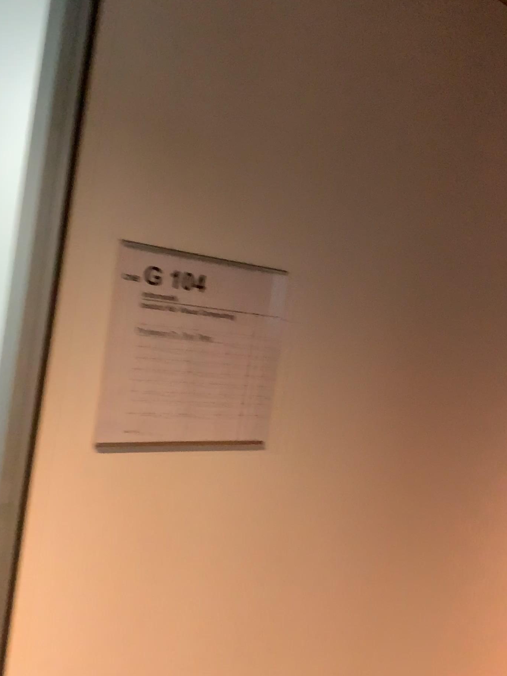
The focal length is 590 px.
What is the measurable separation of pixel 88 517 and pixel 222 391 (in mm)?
197

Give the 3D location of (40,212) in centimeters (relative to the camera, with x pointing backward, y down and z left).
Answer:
(-58, -12, 21)

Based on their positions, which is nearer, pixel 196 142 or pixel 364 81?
pixel 196 142

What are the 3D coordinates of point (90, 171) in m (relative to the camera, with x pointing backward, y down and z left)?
(-0.58, -0.16, 0.16)

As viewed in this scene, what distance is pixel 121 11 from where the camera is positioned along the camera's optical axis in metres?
0.58

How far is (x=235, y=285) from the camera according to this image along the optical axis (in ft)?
2.26

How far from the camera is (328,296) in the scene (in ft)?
2.50

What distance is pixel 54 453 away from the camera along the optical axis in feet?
1.97

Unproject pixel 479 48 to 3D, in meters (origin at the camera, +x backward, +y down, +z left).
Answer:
(-0.86, -0.42, -0.33)

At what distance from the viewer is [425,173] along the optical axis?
2.73 feet

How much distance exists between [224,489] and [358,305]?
0.97 ft

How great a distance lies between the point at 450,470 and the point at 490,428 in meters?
0.11

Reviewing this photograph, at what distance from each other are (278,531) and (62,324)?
389 millimetres

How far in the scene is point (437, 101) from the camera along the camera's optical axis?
83cm

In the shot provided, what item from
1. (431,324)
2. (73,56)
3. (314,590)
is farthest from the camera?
(431,324)

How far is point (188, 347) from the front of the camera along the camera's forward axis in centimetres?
66

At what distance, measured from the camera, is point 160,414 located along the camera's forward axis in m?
0.65

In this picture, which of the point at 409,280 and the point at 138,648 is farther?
the point at 409,280

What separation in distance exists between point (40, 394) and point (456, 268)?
2.04 feet

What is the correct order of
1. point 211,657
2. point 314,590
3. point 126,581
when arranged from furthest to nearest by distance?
point 314,590, point 211,657, point 126,581

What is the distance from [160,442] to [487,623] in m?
0.77

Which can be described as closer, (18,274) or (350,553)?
(18,274)

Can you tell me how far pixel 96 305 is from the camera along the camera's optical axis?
60 centimetres
